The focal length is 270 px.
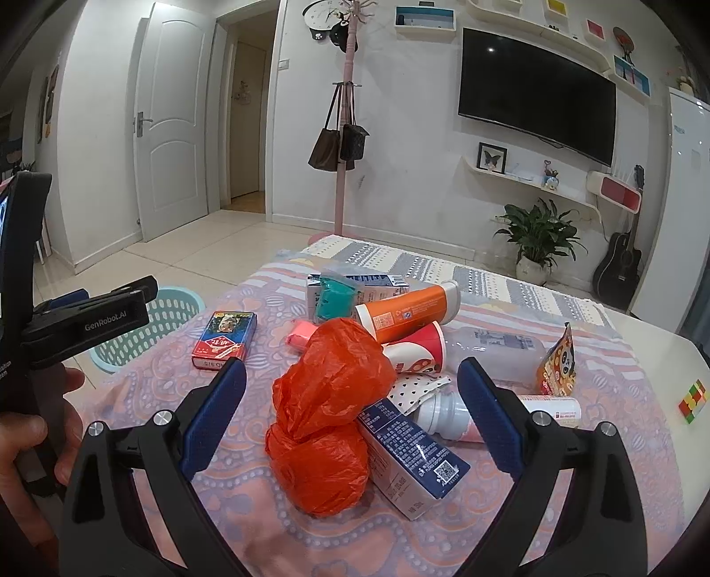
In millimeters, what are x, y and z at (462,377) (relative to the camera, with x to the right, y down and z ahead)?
(44, 36, 102)

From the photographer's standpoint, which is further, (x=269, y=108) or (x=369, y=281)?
(x=269, y=108)

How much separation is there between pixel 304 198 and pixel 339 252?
58.44 inches

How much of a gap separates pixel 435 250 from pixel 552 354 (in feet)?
5.170

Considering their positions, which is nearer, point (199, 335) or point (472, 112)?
point (199, 335)

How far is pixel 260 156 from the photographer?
10.305ft

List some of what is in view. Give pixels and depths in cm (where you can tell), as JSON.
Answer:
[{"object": "patterned tablecloth", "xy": [249, 480], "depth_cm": 16.7}, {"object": "colourful cube", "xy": [693, 402]}, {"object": "red paper cup", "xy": [417, 351], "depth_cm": 23.1}, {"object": "orange tube", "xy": [406, 311], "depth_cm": 29.8}, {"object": "white bottle", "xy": [448, 415], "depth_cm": 20.3}, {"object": "potted plant", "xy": [535, 240], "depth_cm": 121.6}]

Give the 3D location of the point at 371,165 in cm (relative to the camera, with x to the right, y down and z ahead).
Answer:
(11.0, -79.7, 165.0)

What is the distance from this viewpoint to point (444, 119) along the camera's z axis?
136.5 centimetres

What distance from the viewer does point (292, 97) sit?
156.4cm

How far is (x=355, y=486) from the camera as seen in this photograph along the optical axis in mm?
138

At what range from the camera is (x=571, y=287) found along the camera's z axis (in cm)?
148.3

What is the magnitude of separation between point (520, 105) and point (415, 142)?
72.3 cm

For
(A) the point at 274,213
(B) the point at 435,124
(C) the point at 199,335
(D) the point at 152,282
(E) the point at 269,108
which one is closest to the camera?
(D) the point at 152,282

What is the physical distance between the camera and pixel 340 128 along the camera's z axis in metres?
1.345

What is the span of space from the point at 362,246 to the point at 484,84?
1389 millimetres

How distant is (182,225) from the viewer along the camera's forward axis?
78.16 inches

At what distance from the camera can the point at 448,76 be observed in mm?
1214
